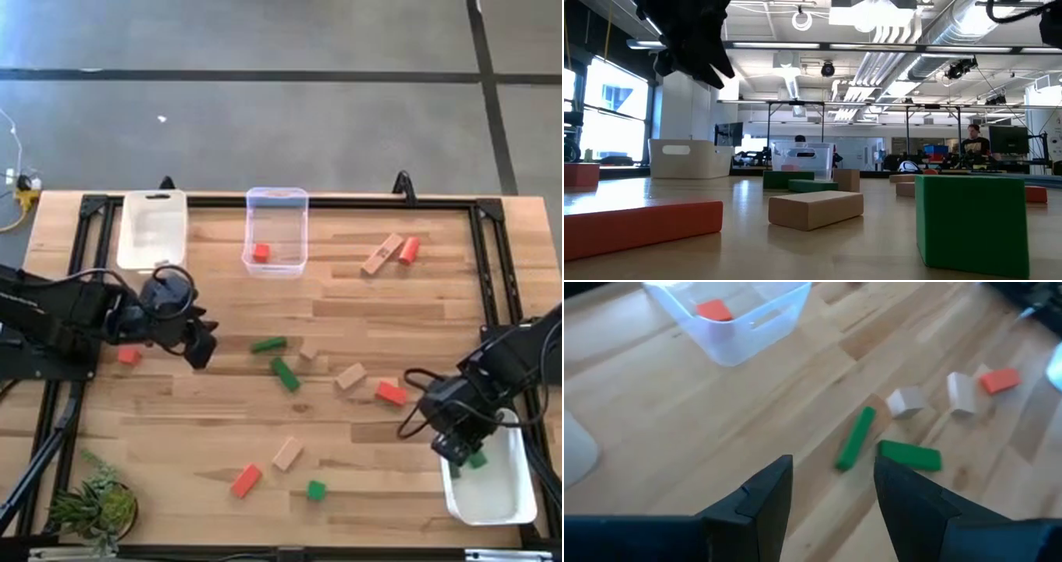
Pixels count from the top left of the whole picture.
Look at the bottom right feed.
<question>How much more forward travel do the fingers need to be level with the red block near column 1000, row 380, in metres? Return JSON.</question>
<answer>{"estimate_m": 0.281}</answer>
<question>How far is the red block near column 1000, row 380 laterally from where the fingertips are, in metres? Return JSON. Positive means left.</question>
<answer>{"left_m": -0.269}</answer>
